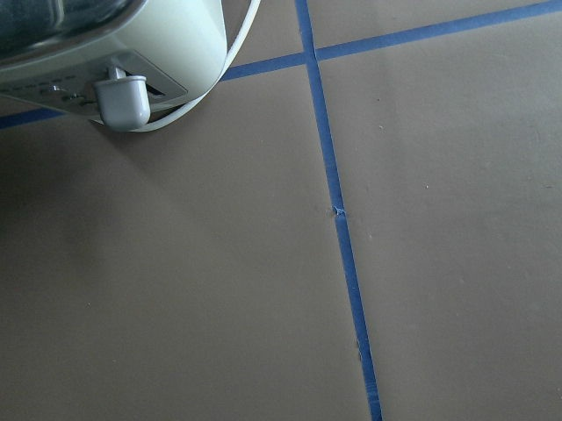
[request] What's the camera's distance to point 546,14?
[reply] 32.9 cm.
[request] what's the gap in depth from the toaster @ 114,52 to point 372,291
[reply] 15.9 cm.
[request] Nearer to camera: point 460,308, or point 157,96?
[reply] Point 157,96.
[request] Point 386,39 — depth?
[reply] 33.7 cm.
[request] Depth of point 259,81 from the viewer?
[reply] 34.4 cm.
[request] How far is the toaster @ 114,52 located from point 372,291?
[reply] 26.6 cm.
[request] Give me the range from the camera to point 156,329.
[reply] 36.4 cm.
